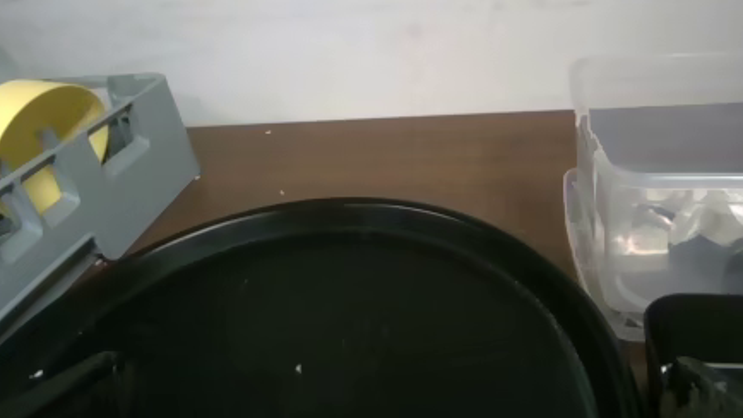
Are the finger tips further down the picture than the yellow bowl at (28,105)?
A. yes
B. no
A
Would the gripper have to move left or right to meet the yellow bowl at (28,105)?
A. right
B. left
B
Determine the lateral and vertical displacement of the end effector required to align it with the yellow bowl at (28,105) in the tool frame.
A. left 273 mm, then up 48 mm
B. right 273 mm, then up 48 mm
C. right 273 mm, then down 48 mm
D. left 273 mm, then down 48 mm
D
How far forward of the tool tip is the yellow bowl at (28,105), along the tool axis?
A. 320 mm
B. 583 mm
A
